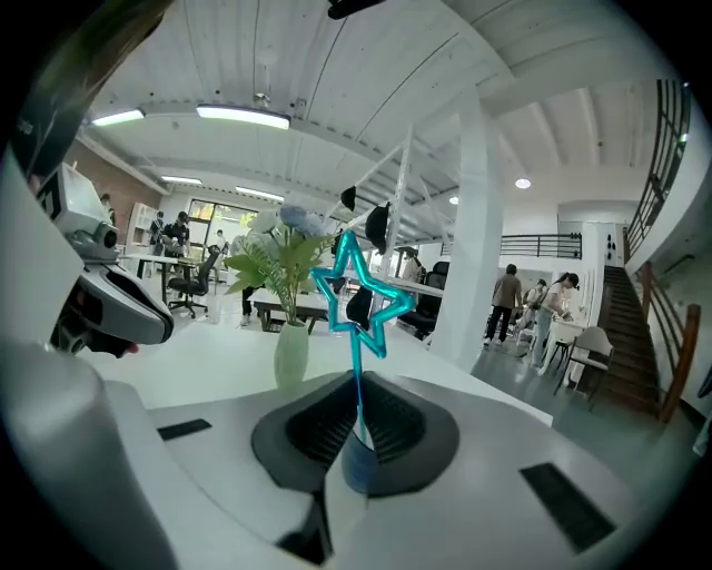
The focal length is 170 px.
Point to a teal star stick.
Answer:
[359,295]

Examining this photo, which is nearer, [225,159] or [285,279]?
[285,279]

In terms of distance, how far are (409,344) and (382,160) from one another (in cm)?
122.3

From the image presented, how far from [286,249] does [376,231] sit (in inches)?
25.88

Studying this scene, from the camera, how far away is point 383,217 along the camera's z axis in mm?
812

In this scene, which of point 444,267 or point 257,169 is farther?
point 257,169

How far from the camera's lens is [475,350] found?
3.000 feet

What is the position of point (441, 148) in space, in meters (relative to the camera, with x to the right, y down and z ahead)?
(0.989, -1.648, 1.565)

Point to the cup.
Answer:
(357, 467)

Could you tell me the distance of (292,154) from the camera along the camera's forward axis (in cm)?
245.1

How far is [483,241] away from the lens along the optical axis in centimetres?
80.1

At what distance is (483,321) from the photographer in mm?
898

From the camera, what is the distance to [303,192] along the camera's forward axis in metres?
3.62

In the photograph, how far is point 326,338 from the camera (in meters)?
0.57

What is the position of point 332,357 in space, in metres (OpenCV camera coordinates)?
(-0.074, 0.202, 0.447)

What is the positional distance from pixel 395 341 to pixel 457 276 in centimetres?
56.7

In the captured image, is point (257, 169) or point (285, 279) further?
point (257, 169)

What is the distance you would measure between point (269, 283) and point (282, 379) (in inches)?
6.53

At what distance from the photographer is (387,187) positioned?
4.561ft
